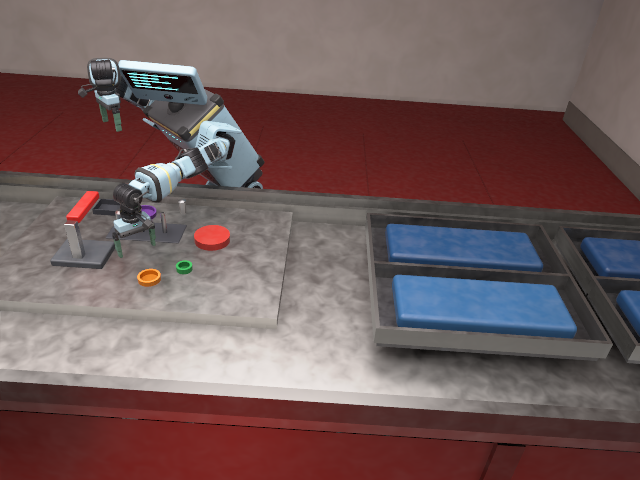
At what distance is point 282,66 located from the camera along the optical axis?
5.902 meters

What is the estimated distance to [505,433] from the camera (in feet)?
4.607

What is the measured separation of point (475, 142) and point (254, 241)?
377.1 centimetres

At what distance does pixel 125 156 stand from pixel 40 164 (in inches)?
25.93

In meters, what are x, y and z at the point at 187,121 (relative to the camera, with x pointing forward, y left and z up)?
(2.213, 0.565, 0.506)

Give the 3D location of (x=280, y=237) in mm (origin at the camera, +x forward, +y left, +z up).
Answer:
(2039, 155, 10)

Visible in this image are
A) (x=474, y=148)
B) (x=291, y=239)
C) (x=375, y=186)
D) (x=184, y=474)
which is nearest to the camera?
(x=184, y=474)

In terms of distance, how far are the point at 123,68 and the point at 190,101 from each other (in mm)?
291

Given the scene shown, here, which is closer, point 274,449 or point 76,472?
point 274,449

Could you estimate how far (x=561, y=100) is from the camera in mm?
6014

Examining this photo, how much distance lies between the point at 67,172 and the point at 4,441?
3.028 m

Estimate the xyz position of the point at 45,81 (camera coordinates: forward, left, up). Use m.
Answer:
(5.886, 3.114, 1.798)

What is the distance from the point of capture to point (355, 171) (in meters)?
4.481

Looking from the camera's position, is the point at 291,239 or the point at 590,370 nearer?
the point at 590,370

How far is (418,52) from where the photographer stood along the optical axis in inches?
227.00

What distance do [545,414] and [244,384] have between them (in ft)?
2.696

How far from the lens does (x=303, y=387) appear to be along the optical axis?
1.494 metres

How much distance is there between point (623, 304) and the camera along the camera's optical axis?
67.83 inches

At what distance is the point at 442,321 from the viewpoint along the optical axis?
5.169ft

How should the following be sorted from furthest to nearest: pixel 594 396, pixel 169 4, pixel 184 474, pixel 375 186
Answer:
pixel 169 4 > pixel 375 186 > pixel 184 474 > pixel 594 396

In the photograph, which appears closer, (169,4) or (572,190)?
(572,190)

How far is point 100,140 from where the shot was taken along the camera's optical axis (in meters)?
4.688

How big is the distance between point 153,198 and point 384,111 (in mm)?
4373
